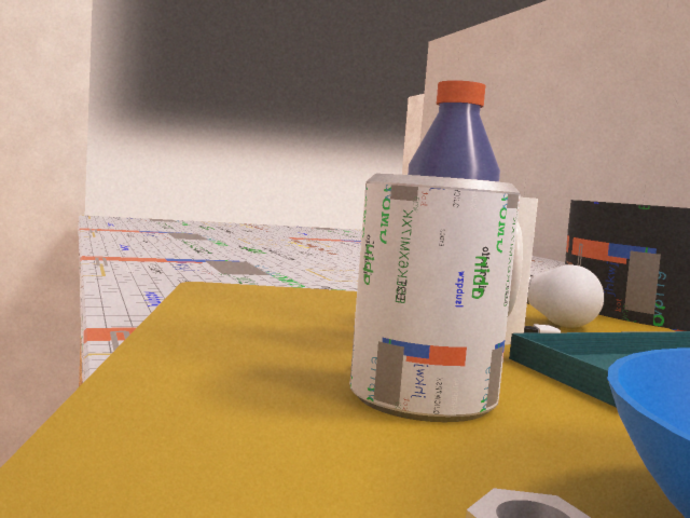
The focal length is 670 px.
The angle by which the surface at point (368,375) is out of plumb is 0 degrees.
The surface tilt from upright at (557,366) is 0 degrees.
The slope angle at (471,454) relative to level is 0 degrees.
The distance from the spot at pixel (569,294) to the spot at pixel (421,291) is 28.1 centimeters.
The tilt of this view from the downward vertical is 84 degrees.
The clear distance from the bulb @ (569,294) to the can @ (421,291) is 20.6 centimeters.
